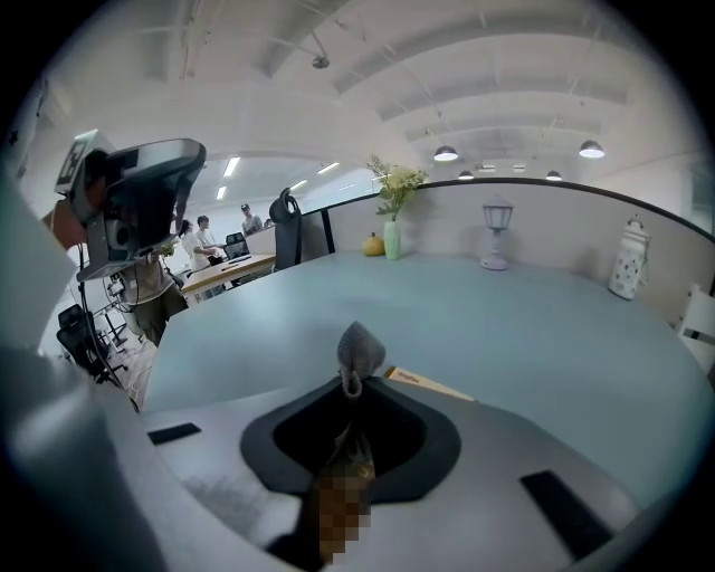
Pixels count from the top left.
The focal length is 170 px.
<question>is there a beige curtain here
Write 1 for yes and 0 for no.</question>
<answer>0</answer>
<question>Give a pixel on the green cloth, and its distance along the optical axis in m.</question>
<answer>This photo doesn't show any green cloth.</answer>
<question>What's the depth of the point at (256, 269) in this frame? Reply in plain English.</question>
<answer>Around 1.121m.</answer>
